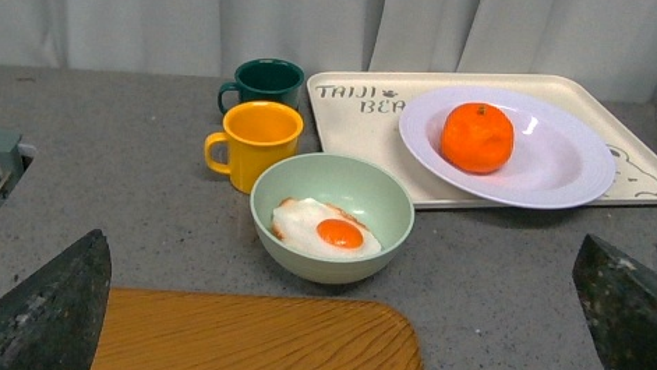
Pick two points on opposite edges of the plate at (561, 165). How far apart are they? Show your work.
Actual size: about 22.5 cm
Opposite edges: (402, 112), (612, 182)
Apparent size = sqrt((612 - 402)^2 + (182 - 112)^2) = 221 px
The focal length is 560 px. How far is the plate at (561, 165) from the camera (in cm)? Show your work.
Depth = focal length * actual size / apparent size = 560 * 22.5 / 221 = 57.0 cm
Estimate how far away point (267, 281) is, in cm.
45.3
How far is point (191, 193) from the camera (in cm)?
54.4
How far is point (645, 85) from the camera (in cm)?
74.8
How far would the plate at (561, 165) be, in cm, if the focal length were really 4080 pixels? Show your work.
Depth = focal length * actual size / apparent size = 4080 * 22.5 / 221 = 415.4 cm
